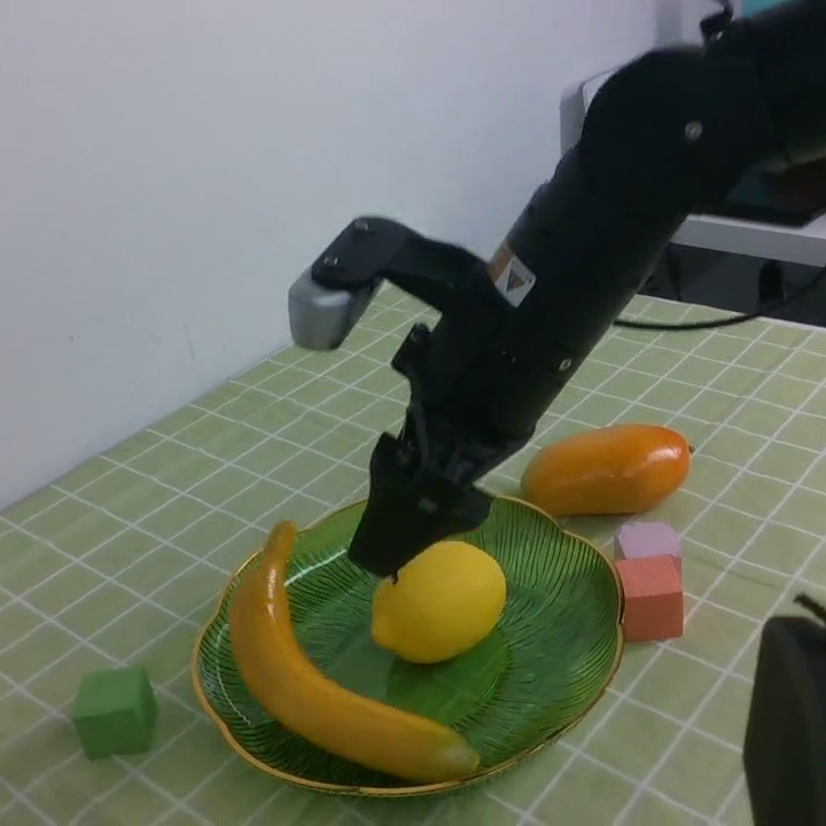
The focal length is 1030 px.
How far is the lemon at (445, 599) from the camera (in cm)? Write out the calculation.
Real span: about 7.9 cm
Opposite edges: (382, 646), (497, 562)
Apparent span = sqrt((497 - 382)^2 + (646 - 562)^2) = 142 px
Distance = focal length * real span / apparent span = 1030 * 7.9 / 142 = 57.3 cm
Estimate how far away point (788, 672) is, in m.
0.102
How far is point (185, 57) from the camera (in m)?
0.755
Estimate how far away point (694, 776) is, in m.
0.509
